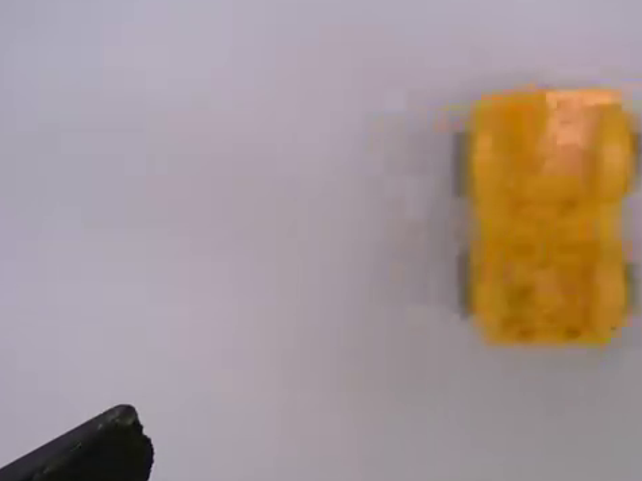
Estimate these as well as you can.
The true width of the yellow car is 2.0 inches.
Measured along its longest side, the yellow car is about 3.5 inches.
